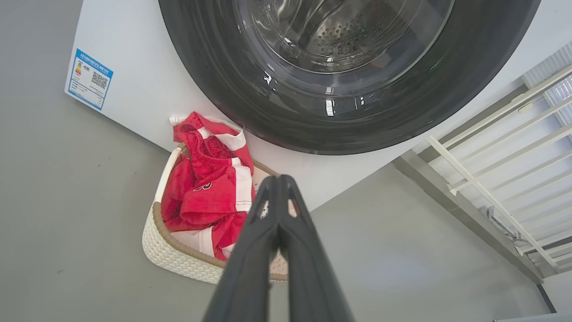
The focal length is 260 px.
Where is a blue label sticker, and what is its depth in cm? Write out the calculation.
Pixel: (91, 75)
Edges: (71, 73), (109, 85)
Size in pixels = √((109 - 71)² + (85 - 73)²) = 40 px
Real size ≈ 7.6 cm
Distance from the camera = focal length × real size / size in pixels = 260 × 7.6 / 40 = 49.4 cm
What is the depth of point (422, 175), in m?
1.463
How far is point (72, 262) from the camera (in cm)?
37.3
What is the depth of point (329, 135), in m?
0.447
